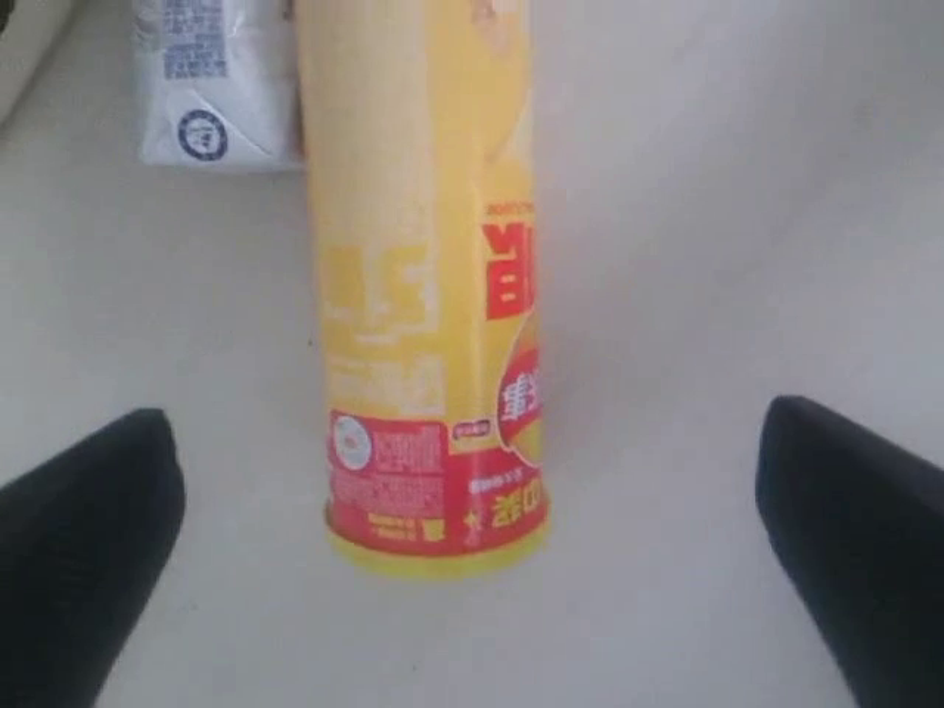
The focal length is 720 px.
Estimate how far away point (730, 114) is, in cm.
23.6
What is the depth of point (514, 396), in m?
0.196
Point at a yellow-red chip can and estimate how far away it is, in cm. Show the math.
Pixel: (429, 295)
Endpoints: (319, 289), (537, 281)
Size in pixels = sqrt((537 - 319)^2 + (289 - 281)^2) = 218 px
Physical size ≈ 6.0 cm
Distance from the camera = focal length * physical size / size in pixels = 720 * 6.0 / 218 = 19.8 cm
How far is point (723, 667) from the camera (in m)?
0.257
